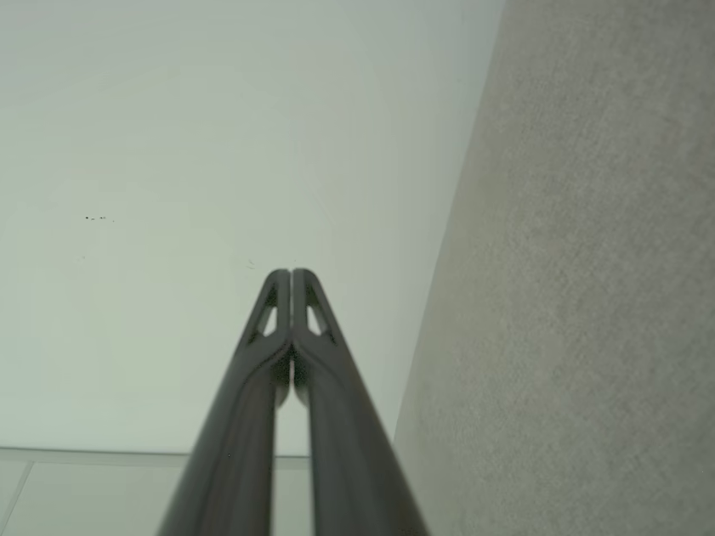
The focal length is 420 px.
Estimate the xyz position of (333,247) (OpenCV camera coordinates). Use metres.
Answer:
(-0.041, -0.035, 0.700)

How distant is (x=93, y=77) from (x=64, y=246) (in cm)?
30.2

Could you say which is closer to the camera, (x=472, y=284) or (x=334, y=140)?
(x=472, y=284)

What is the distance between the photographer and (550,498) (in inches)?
9.80

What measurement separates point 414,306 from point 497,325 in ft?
1.584

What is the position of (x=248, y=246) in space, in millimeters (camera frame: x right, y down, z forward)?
(-183, -37, 682)

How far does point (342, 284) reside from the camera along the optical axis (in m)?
0.750

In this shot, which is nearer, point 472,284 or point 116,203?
point 472,284

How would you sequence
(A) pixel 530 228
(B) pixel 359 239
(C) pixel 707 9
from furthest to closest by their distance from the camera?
(B) pixel 359 239 → (A) pixel 530 228 → (C) pixel 707 9

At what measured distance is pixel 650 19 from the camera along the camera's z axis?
18.2 centimetres

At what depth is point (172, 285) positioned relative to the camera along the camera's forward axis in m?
0.717

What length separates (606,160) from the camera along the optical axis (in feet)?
0.681

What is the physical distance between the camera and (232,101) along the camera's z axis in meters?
0.541

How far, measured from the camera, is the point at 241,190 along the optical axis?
621mm

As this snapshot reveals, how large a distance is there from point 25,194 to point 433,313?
0.645m

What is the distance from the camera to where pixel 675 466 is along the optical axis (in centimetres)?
17.3

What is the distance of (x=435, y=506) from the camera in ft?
1.423

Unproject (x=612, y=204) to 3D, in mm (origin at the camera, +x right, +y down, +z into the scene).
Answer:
(114, -29, 204)

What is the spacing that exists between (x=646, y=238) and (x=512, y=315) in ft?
0.372

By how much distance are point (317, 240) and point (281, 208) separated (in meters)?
0.083

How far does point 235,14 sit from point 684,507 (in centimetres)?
57.4

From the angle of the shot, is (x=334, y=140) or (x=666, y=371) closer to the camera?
(x=666, y=371)

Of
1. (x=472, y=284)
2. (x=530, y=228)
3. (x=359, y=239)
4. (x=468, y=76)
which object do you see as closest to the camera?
(x=530, y=228)
